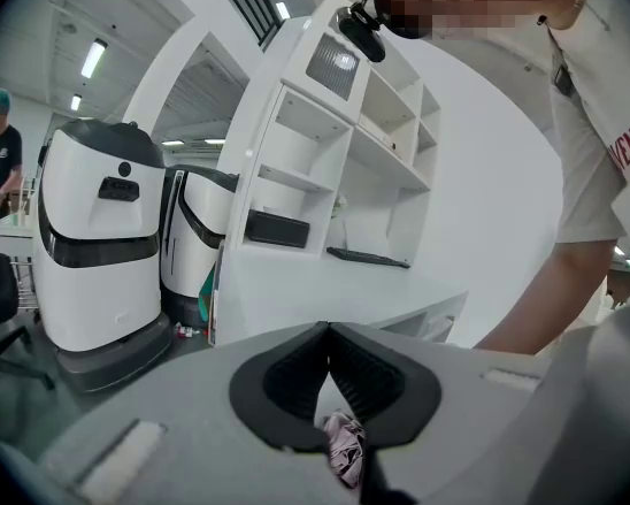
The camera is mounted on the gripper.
What's the z-distance of the point at (287, 94) from the camera? Roughly is fine. roughly 16 in
Ranking the point at (196, 327) and the point at (267, 173) by distance from the camera, which comes out farther? the point at (196, 327)
depth of the point at (343, 124)
Roughly is fine. roughly 20 in
Estimate how far from the lens the point at (385, 267) is. Roughly is fine. roughly 31 in
Between the point at (343, 124) and the point at (367, 148), what's the distance? Roughly is fine. roughly 8 in
Depth reading at the point at (367, 148)? Roughly is fine. roughly 27 in
